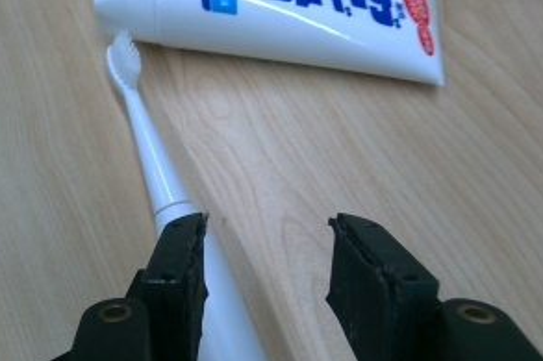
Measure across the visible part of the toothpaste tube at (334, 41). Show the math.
Real span ≈ 12.9 cm
Edge pixels: (145, 41), (438, 41)
Span in the image = 438 - 145 = 293 px
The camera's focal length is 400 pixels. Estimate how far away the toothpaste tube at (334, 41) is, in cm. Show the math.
Distance = focal length × real span / span in the image = 400 × 12.9 / 293 = 17.6 cm
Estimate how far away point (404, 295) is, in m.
0.07
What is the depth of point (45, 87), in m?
0.19
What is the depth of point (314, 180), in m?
0.18
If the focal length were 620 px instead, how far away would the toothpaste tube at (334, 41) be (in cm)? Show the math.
Distance = focal length × real span / span in the image = 620 × 12.9 / 293 = 27.3 cm
